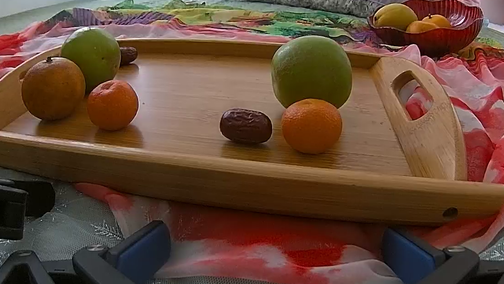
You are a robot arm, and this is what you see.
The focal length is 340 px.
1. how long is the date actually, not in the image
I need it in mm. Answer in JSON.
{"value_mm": 32}
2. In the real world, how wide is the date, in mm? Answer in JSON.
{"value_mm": 21}
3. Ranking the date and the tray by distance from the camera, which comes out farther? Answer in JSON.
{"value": "date"}
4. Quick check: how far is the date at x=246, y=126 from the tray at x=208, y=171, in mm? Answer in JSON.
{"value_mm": 54}
